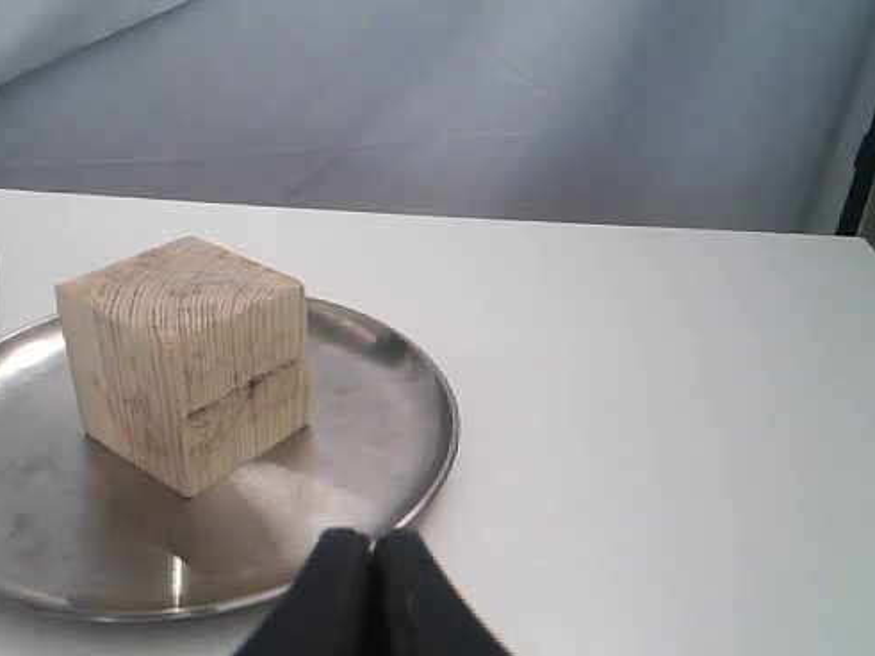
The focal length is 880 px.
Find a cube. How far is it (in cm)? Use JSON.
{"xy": [186, 334], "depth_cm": 36.0}
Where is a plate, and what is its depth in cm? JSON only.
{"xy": [18, 503], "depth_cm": 38.9}
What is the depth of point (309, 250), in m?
0.620
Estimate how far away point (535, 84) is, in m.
1.081
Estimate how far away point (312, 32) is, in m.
1.064
